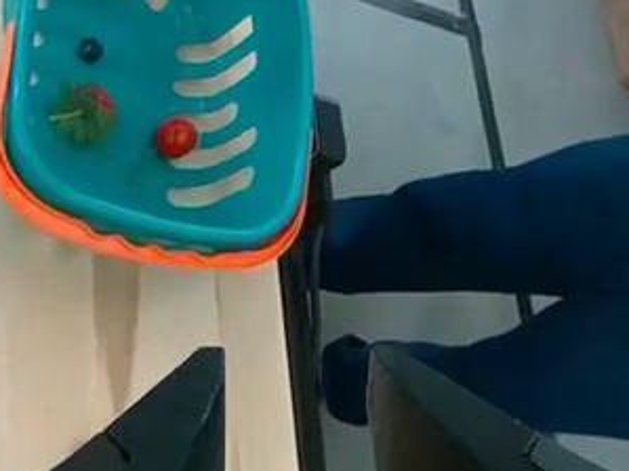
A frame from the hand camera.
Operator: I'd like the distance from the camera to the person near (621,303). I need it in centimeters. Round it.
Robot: 76 cm.
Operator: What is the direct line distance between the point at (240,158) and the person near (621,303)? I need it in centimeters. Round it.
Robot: 52 cm.
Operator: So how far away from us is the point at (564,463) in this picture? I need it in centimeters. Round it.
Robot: 7 cm.
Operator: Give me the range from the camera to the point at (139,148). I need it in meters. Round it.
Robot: 0.43 m.
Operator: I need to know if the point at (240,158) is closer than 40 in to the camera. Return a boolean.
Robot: True
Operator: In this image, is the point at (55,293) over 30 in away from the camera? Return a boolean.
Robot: False
